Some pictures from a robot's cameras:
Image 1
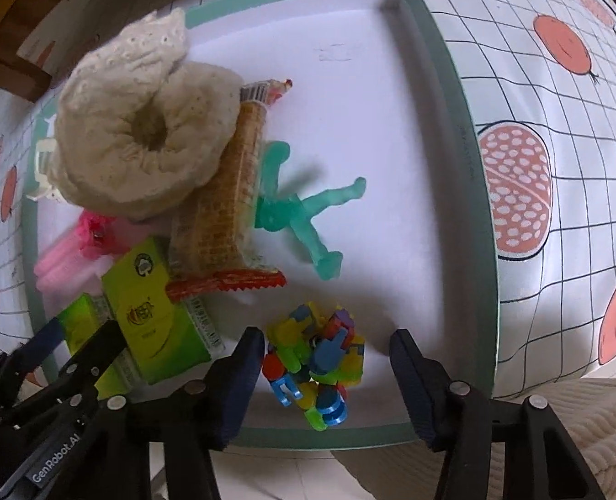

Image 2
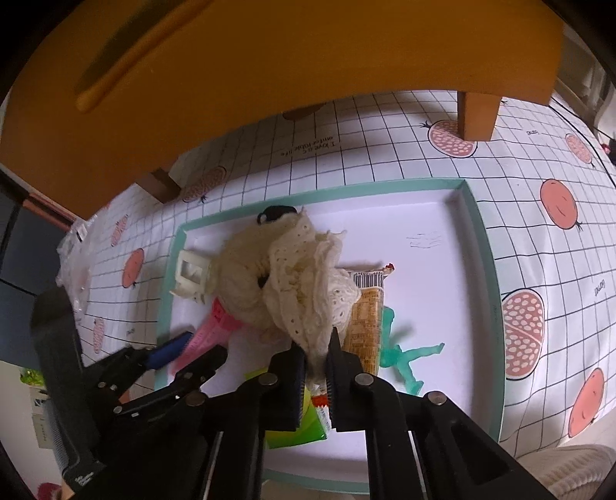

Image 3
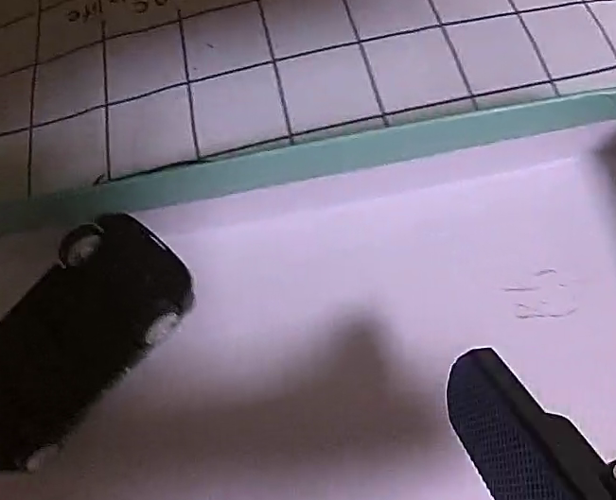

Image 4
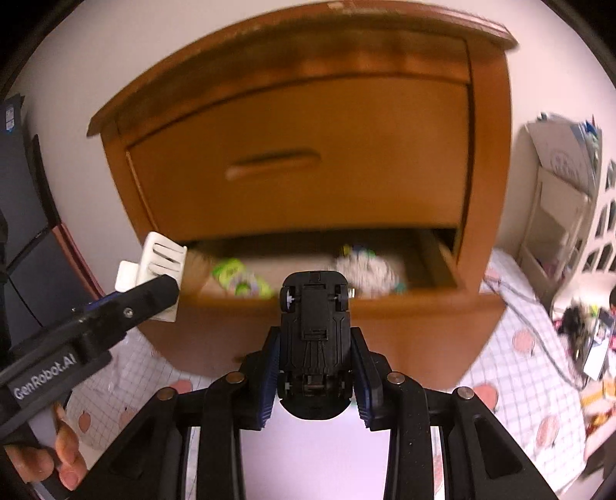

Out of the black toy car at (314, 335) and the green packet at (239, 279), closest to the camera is the black toy car.
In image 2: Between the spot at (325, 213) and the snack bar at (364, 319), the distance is 11.1 cm.
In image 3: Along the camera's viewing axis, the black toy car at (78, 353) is 13.0 cm out.
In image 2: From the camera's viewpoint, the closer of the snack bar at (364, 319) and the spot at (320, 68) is the spot at (320, 68).
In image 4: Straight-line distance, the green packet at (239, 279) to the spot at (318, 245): 14.3 cm.
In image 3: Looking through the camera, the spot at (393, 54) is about 18.1 cm away.
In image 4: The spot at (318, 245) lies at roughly 39.5 cm from the camera.
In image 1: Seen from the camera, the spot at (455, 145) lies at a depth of 10.4 cm.
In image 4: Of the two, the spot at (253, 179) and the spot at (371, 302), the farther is the spot at (253, 179).
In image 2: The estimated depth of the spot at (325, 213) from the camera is 21.3 cm.
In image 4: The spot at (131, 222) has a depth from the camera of 25.8 cm.
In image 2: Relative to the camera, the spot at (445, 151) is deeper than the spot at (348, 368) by 11.1 cm.
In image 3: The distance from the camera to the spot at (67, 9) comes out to 20.3 cm.
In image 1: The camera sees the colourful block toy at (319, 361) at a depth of 9.2 cm.
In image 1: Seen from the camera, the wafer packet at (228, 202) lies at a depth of 9.5 cm.
